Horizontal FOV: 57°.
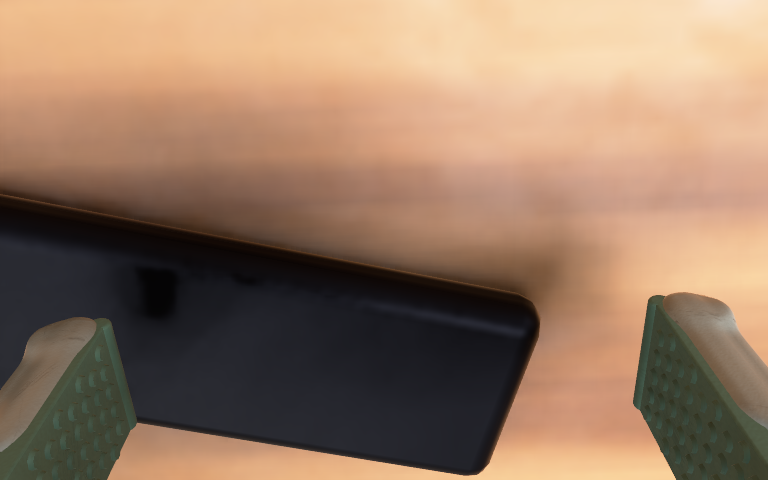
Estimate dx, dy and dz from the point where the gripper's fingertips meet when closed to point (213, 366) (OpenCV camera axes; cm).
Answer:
(-3.6, 0.5, 2.0)

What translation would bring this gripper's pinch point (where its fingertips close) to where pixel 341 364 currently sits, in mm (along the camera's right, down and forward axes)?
(-9, 5, 20)

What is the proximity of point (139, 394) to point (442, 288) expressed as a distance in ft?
0.233

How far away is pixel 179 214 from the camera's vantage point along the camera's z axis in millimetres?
153

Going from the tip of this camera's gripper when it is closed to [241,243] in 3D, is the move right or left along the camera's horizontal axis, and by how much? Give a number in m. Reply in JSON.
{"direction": "left", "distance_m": 0.029}

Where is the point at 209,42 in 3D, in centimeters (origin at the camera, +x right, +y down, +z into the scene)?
(-3.3, -3.8, 13.6)

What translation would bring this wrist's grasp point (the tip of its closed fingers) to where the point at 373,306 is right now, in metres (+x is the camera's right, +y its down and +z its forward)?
(-0.002, -0.008, 0.013)

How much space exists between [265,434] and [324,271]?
0.143 feet

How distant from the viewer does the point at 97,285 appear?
14.5 cm

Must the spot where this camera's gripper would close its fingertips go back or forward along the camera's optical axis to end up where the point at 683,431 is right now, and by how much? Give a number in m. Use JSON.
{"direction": "back", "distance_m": 0.019}

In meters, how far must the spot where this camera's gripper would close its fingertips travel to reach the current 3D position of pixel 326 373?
0.025

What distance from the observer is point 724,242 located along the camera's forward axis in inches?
6.17

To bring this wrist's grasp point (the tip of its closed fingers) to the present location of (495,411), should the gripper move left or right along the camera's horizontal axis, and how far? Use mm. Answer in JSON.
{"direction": "right", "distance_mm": 26}

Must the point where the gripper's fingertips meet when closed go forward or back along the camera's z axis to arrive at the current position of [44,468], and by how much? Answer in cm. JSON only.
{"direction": "back", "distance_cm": 3.0}

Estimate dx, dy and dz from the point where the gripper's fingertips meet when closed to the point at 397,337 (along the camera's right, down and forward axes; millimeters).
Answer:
(3, -2, 16)

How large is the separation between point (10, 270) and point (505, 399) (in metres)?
0.108

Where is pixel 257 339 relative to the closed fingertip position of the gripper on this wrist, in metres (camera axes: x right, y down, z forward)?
(-0.026, -0.001, 0.017)

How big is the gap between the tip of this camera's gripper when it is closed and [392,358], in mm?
19

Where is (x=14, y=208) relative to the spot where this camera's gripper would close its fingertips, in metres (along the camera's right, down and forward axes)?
(-0.073, -0.029, 0.008)

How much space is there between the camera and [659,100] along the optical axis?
14.2 cm
